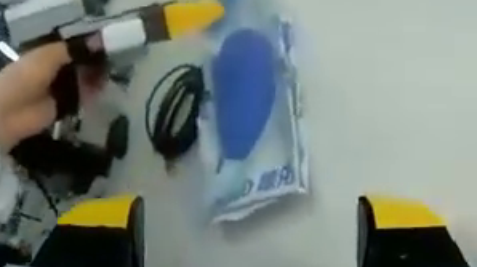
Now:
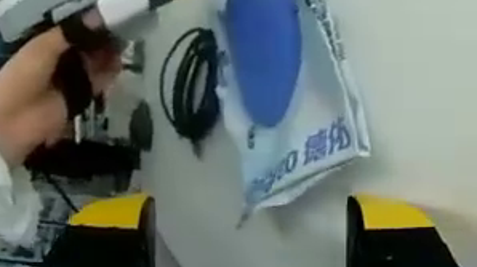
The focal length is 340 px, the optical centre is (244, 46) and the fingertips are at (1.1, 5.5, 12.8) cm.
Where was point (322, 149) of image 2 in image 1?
[272, 183]
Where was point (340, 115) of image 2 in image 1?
[289, 160]
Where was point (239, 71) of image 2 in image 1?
[219, 109]
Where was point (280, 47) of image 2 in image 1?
[255, 97]
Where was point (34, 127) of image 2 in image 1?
[28, 123]
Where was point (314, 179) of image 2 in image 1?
[261, 205]
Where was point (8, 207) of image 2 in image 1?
out of view
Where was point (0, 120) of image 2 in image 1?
[0, 112]
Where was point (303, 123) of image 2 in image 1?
[262, 161]
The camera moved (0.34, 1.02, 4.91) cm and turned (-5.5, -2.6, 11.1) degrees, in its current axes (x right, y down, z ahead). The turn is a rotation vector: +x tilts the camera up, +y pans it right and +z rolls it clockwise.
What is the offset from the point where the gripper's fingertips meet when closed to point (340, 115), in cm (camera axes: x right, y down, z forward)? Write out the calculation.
Same point in image 1: (289, 160)
Lens distortion: small
Corrected for the turn = (289, 160) rotated by (5.5, 2.6, -11.1) degrees = (321, 114)
Parallax in x = 321 - 340 = -19 px
Pixels from centre = 321 - 244 = 77 px
Depth = (focal length * move right - pixels from centre * move ahead) / parallax = (340 * 0.34 - 77 * 4.91) / (-19) = (115.6 - 378.07) / (-19) = -262.47 / (-19) = 13.8 cm
Right of the camera ≈ 4.1 cm
Down from the camera ≈ 2.9 cm
From the fingertips = (right, down, depth) - fingertips = (4.1, 2.9, 13.8) - (1.1, 5.5, 12.8) = (3.0, -2.6, 1.0) cm
Would the fingertips close on that exact spot? no
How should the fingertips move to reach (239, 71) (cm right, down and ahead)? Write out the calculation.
Same point in image 1: (219, 109)
Lens distortion: small
Corrected for the turn = (219, 109) rotated by (5.5, 2.6, -11.1) degrees = (244, 78)
Parallax in y = 78 - 71 = 7 px, too small to triangulate
Estimated depth ≈ 22.2 cm
Right of the camera = (x - centre x) * depth / focal length = (239 - 244) * 22.2 / 340 = -0.3 cm
Down from the camera = (y - centre y) * depth / focal length = (71 - 46) * 22.2 / 340 = 1.6 cm
From the fingertips = (right, down, depth) - fingertips = (-0.3, 1.6, 22.2) - (1.1, 5.5, 12.8) = (-1.4, -3.9, 9.4) cm
Would the fingertips close on that exact spot? no
